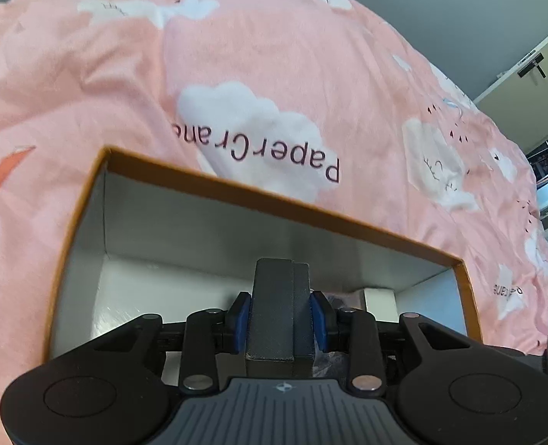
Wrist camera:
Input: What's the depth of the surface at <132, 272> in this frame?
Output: 199 millimetres
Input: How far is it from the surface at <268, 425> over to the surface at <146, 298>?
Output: 176 millimetres
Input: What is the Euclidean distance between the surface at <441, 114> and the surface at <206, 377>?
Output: 582 millimetres
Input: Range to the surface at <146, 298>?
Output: 195 millimetres
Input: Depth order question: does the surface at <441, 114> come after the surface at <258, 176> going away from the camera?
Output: Yes
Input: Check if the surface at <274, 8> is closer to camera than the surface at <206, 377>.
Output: No
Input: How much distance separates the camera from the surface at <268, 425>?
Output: 48 millimetres
